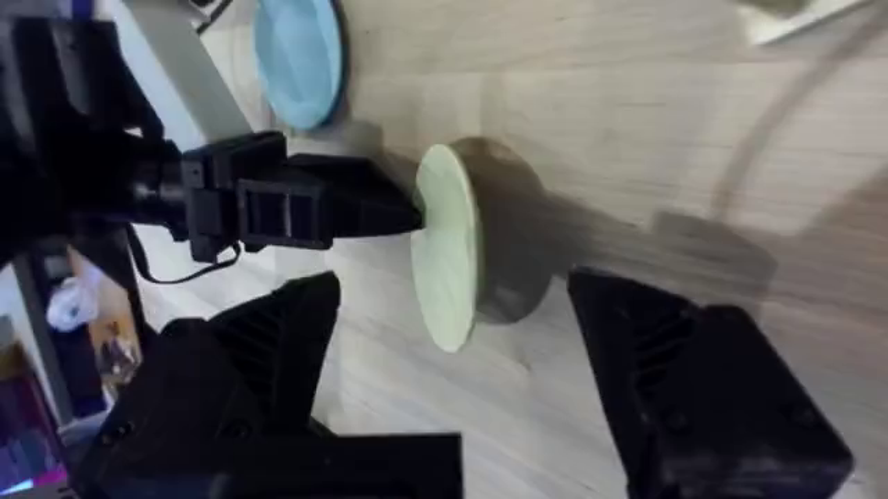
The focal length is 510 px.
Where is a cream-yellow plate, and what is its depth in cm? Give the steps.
Pixel: (446, 244)
Endpoints: (446, 146), (446, 349)
Size in pixels = 349 - 146 = 203 px
Actual size ~ 11.0 cm
Depth = focal length * actual size / size in pixels = 510 * 11.0 / 203 = 27.6 cm
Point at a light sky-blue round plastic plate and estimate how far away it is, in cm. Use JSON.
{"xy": [297, 35], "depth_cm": 37.0}
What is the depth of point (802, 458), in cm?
9.7
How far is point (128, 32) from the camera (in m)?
0.276
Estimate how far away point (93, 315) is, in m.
1.461
